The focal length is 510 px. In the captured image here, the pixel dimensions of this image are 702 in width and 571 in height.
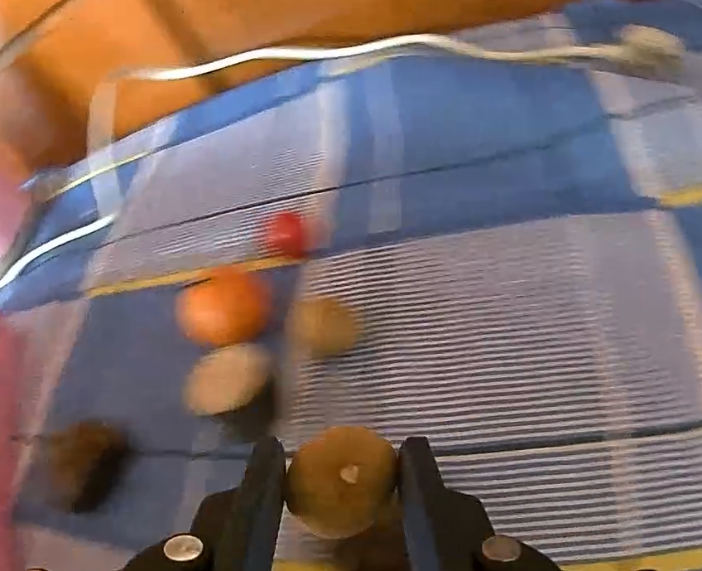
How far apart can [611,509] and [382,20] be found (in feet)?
1.226

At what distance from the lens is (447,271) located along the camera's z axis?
22.1 centimetres

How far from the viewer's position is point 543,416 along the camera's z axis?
166 mm

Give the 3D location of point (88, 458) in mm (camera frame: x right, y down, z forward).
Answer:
(-118, 77, 199)

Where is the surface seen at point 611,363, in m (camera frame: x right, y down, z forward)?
(0.096, 0.027, 0.168)

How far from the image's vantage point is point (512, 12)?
35.1cm

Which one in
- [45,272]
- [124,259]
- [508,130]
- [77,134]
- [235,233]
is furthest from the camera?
[77,134]

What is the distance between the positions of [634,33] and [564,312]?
190 millimetres

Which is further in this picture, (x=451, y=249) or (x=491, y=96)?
(x=491, y=96)

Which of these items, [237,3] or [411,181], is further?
[237,3]

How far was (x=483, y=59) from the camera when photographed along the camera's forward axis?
28.2 centimetres

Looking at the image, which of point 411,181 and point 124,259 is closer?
point 411,181

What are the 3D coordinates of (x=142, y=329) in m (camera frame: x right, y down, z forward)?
(-0.118, 0.024, 0.271)

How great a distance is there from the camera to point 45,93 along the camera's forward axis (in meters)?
0.441

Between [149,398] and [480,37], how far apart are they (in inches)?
12.81

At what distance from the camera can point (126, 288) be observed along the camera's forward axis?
11.81 inches

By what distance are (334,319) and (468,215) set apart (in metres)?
0.084

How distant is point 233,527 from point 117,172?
0.404 m

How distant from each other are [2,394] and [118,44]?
1.063ft

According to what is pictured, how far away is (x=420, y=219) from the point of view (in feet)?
0.803

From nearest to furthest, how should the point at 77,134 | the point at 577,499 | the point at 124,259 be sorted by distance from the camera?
the point at 577,499, the point at 124,259, the point at 77,134

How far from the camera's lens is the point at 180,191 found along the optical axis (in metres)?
0.345

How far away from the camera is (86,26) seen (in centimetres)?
38.4
